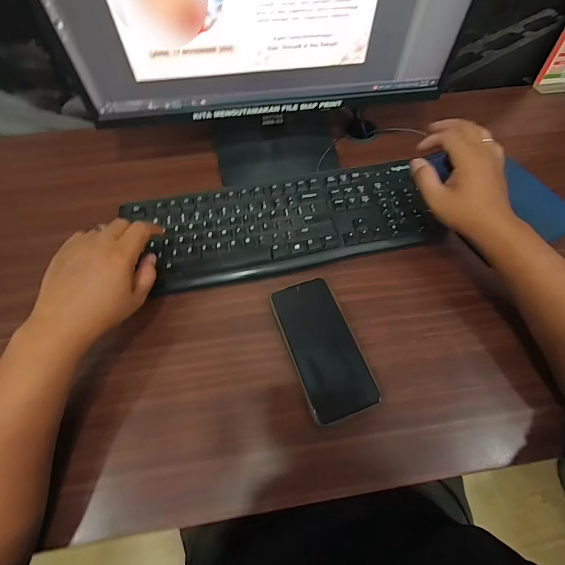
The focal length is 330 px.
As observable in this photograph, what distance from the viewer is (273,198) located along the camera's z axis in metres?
0.47

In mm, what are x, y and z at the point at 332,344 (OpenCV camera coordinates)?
(58, 72, 380)

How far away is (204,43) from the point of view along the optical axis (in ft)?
1.28

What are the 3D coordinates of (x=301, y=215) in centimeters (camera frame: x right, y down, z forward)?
(2.7, -9.3, 45.5)

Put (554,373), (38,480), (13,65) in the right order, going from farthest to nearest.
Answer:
(13,65), (554,373), (38,480)

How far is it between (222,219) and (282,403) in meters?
0.25

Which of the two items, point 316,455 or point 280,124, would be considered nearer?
point 316,455

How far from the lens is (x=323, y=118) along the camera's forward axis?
1.786 feet

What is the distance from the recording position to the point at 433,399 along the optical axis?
354mm

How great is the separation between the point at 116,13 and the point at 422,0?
0.35 metres

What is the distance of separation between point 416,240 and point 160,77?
1.290 ft

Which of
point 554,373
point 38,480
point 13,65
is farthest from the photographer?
point 13,65

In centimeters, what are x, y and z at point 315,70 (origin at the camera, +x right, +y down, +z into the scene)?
(4.4, -28.2, 43.7)

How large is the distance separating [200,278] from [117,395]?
0.16 metres

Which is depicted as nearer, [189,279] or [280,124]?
[189,279]

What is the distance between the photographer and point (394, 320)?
40.4cm

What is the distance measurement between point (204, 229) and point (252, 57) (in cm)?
22.3

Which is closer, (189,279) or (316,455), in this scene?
(316,455)

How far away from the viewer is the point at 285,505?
12.32 inches

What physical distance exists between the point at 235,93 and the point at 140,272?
0.28 metres

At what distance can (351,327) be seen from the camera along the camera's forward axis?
38.8 cm

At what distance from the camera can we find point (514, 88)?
64.4 cm

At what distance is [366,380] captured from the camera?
359mm
